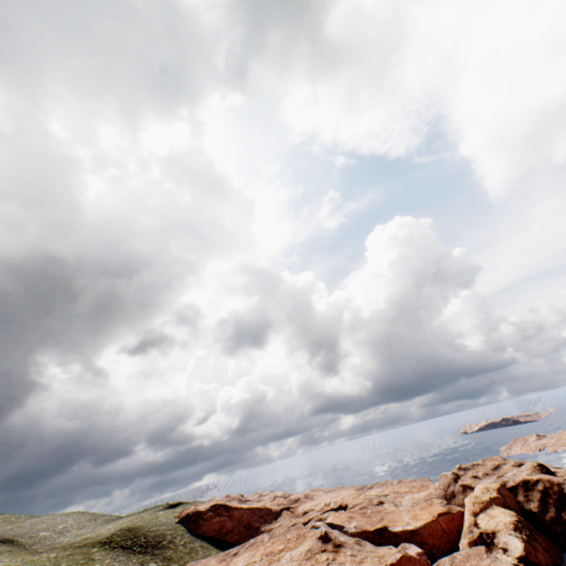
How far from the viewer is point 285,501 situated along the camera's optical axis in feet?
260

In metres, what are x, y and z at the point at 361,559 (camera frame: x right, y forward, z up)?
(12.21, 44.16, -43.12)

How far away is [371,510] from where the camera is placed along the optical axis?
6412 cm

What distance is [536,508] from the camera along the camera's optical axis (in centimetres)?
5359

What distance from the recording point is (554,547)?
48875 mm

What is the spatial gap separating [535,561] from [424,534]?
15.7 metres

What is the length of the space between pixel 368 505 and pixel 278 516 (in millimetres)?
24539

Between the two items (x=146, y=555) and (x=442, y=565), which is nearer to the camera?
(x=442, y=565)

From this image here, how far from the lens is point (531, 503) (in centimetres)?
5462

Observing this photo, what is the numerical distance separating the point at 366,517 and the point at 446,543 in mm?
15873

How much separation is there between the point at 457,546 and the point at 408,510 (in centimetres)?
1046

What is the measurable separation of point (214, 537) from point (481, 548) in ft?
186

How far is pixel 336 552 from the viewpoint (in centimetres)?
4688

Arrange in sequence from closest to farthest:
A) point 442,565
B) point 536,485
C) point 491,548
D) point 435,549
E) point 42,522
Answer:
1. point 442,565
2. point 491,548
3. point 435,549
4. point 536,485
5. point 42,522

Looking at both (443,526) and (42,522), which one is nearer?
(443,526)

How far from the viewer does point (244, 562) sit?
170 ft

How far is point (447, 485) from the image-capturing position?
69250mm

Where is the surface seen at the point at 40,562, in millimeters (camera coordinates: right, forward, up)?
(-46107, 53750, -53162)

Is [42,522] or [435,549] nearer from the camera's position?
[435,549]

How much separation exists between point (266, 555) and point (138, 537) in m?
30.6

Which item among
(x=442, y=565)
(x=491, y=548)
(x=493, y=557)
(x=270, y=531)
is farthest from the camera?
(x=270, y=531)

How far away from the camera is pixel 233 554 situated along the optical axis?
181 feet

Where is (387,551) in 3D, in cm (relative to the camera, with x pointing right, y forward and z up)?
(1702, 4597, -4360)
